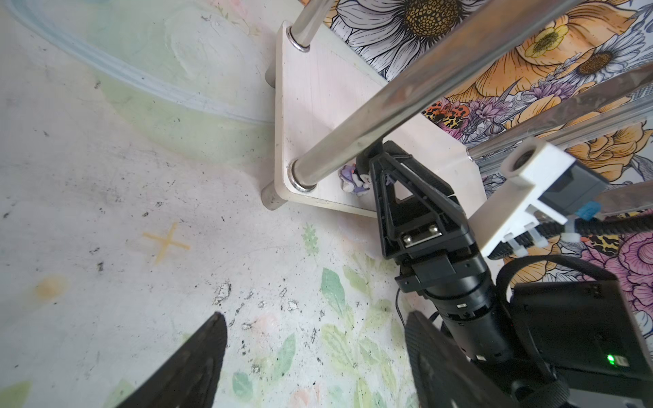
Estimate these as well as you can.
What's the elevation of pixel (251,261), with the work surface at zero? Its height is 0.0 cm.
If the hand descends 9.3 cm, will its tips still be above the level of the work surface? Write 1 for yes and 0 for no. 1.
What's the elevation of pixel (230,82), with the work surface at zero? Its height is 0.0 cm.
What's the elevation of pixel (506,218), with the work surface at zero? It's 16.9 cm up.
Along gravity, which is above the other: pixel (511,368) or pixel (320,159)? Pixel (511,368) is higher.
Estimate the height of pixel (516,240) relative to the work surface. Its height is 16.3 cm.
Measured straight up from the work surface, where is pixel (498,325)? It's 13.0 cm up.
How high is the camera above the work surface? The camera is at 21.7 cm.
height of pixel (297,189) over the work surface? It's 6.5 cm up.
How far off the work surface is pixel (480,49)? It's 20.6 cm up.
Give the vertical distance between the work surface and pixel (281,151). Its height is 6.4 cm.
